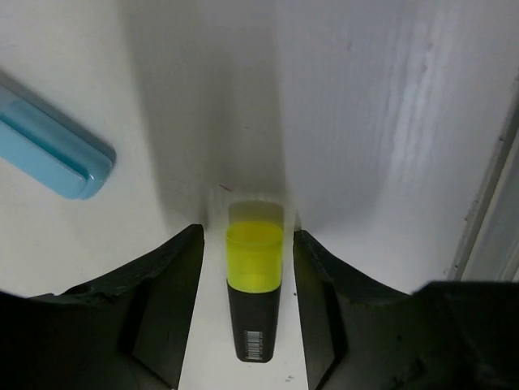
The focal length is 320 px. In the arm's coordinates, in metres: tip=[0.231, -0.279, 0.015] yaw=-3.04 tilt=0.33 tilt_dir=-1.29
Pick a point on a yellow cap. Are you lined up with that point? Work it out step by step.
Yellow cap: pixel (255, 243)
Going straight down, the gripper lands at: (246, 233)
Offset right in the picture ≈ 0.004 m
Offset up in the picture ≈ 0.002 m
Picture right, in the arm's axes = (cos(yaw), sin(yaw)) = (cos(-3.04), sin(-3.04)) = (-0.995, -0.101)
Picture up, in the arm's axes = (-sin(yaw), cos(yaw)) = (0.101, -0.995)
Move = offset right × picture right + offset up × picture up = 0.004 × (-0.995, -0.101) + 0.002 × (0.101, -0.995) = (-0.004, -0.002) m
New position = tip + move = (0.231, -0.279) + (-0.004, -0.002) = (0.227, -0.281) m
Length of the move = √((-0.004)² + (-0.002)²) = 0.004 m
Lined up (within 0.02 m)? 0.004 < 0.02, so yes
